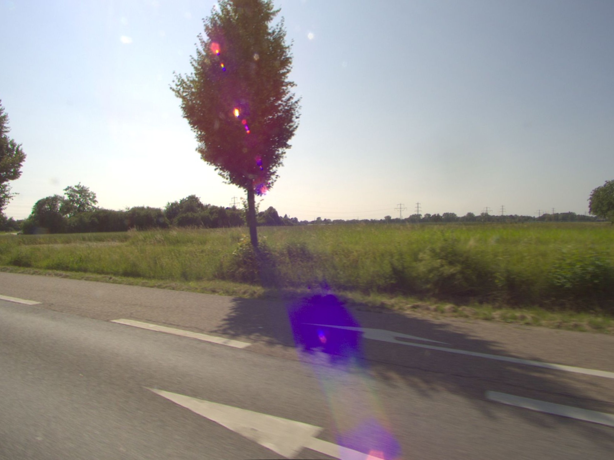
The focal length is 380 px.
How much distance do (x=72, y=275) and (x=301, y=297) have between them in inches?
368

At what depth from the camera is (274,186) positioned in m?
12.9

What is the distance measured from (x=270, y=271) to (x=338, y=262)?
2.14m

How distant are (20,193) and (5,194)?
0.81 metres

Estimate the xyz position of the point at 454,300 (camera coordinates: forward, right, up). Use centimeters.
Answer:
(929, 355, -164)

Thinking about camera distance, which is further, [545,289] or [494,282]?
[494,282]

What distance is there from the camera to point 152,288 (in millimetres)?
10716

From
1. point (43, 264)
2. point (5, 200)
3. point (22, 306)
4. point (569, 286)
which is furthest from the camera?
point (5, 200)

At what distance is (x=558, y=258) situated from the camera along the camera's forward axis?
9190 millimetres

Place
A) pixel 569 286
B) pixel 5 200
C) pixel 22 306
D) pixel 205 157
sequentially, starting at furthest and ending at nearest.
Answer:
pixel 5 200 > pixel 205 157 > pixel 569 286 > pixel 22 306

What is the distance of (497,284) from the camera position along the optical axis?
30.7ft

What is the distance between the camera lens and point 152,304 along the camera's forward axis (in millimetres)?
8256

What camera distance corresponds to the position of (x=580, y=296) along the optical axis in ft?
27.7

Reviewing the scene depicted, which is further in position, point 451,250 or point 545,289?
point 451,250

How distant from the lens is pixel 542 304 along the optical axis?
844 cm

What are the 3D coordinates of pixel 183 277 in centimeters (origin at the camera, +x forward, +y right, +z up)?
(1309, -438, -161)

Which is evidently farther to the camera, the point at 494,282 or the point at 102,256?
the point at 102,256

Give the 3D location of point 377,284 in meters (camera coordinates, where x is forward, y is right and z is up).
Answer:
(10.35, 1.89, -1.44)

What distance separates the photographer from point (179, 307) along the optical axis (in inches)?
316

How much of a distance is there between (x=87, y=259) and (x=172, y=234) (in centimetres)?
629

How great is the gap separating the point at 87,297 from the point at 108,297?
491 mm

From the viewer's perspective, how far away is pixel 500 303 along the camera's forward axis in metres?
8.84

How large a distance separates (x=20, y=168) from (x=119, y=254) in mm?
12794
